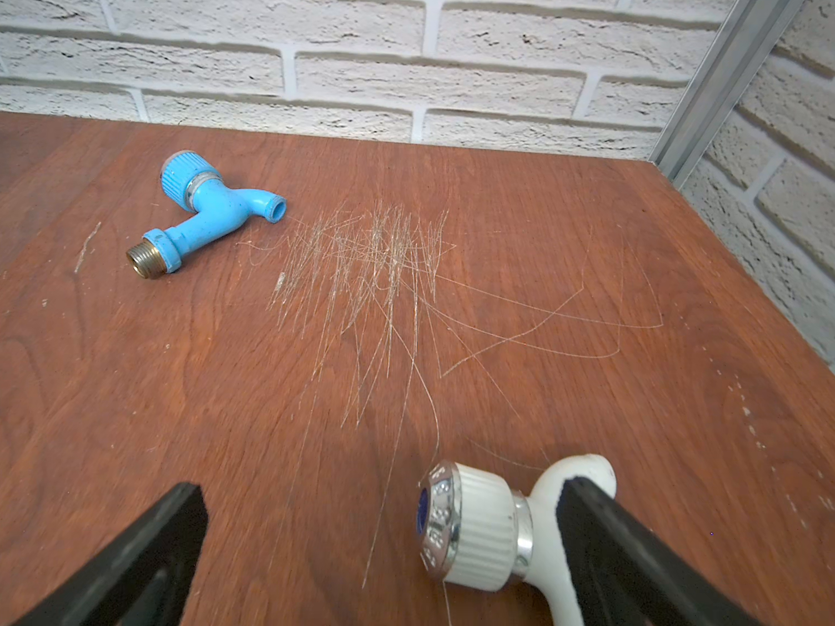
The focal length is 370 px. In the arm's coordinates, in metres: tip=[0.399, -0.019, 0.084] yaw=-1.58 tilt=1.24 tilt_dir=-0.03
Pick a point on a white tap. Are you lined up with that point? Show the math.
White tap: at (481, 527)
Where the gripper would land, going straight down: (380, 568)
Gap right in the picture: about 0.034 m
Gap up in the picture: about 0.006 m
Picture right, in the arm's axes = (cos(yaw), sin(yaw)) = (cos(-1.58), sin(-1.58)) = (-0.009, -1.000)
Picture up, in the arm's axes = (-sin(yaw), cos(yaw)) = (1.000, -0.009)
Move = gap right * picture right + gap up * picture up = 0.034 * (-0.009, -1.000) + 0.006 * (1.000, -0.009) = (0.006, -0.034) m
Goal = tip + move = (0.399, -0.019) + (0.006, -0.034) = (0.405, -0.053) m
Length of the move = sqrt(0.006^2 + (-0.034)^2) = 0.035 m
Lined up (within 0.02 m)? 0.035 >= 0.02, so no
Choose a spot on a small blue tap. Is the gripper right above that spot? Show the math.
Small blue tap: at (203, 210)
Where the gripper would land, going straight down: (380, 568)
Gap right in the picture: about -0.123 m
Gap up in the picture: about 0.183 m
Picture right, in the arm's axes = (cos(yaw), sin(yaw)) = (cos(-1.58), sin(-1.58)) = (-0.009, -1.000)
Picture up, in the arm's axes = (-sin(yaw), cos(yaw)) = (1.000, -0.009)
Move = gap right * picture right + gap up * picture up = -0.123 * (-0.009, -1.000) + 0.183 * (1.000, -0.009) = (0.184, 0.121) m
Goal = tip + move = (0.399, -0.019) + (0.184, 0.121) = (0.583, 0.102) m
Length of the move = sqrt(0.184^2 + 0.121^2) = 0.220 m
Lined up (within 0.02 m)? 0.220 >= 0.02, so no
